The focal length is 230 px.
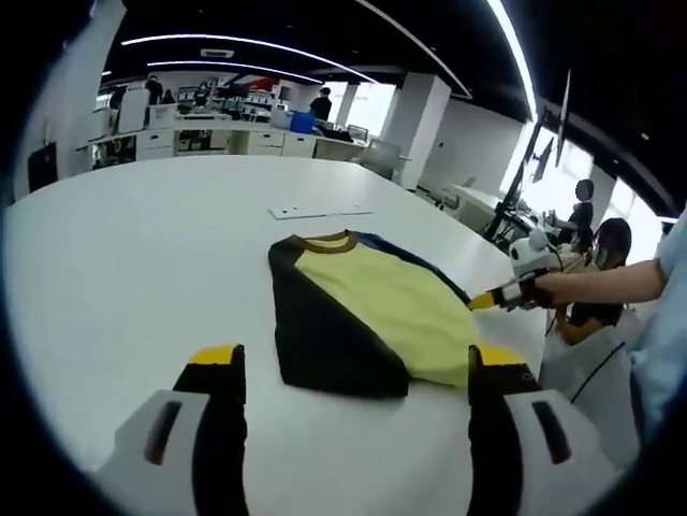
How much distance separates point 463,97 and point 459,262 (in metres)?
5.238

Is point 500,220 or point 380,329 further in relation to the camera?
point 500,220

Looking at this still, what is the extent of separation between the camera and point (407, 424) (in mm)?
179

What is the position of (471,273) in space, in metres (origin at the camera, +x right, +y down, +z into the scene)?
(0.294, 0.052, 0.511)

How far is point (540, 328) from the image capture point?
0.384 metres

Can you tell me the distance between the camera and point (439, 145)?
4.449 m

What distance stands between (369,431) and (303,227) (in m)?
0.384

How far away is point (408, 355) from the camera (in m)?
0.239

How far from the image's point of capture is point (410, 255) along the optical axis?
1.478 ft

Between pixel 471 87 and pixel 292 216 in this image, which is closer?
pixel 292 216

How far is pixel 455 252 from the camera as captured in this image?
0.589 meters

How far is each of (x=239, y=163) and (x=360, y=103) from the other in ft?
18.211

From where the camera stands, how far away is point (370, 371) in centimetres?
20.2

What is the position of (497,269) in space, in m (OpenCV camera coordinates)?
(0.438, 0.050, 0.592)

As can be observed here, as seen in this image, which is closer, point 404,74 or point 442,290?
point 442,290

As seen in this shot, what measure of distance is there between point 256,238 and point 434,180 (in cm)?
500.8

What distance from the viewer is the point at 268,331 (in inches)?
9.20

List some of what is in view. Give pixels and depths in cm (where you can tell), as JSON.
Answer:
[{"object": "white table", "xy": [139, 247]}, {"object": "T-shirt", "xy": [376, 306], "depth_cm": 30.8}, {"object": "monitor stand", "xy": [520, 174], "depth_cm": 82.3}]
